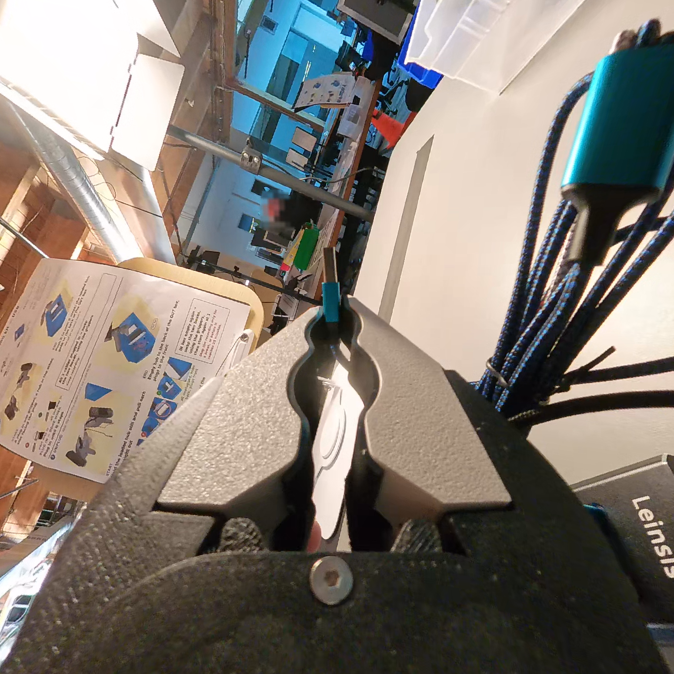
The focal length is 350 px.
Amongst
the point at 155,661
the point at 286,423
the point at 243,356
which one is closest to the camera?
the point at 155,661

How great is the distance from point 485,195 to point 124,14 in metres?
0.593

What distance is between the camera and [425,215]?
17.61 inches

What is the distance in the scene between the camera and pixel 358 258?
4074 mm

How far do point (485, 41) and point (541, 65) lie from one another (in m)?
0.054

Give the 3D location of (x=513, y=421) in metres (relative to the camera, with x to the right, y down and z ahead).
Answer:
(0.049, 0.023, 0.098)

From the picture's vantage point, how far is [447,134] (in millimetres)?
465

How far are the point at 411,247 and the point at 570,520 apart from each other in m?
0.422

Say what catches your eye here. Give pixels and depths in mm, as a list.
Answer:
- table (478, 197): 338 mm
- teal hub (632, 120): 77 mm

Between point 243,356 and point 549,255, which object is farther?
point 243,356

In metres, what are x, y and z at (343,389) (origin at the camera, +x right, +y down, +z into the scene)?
(0.009, 0.076, 0.509)

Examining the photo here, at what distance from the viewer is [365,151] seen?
2209 mm

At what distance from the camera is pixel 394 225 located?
1.810ft

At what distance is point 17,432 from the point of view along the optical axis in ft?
1.550

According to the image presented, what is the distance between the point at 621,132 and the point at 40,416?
62.6cm

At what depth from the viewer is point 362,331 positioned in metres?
0.113

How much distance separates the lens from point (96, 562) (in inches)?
2.16
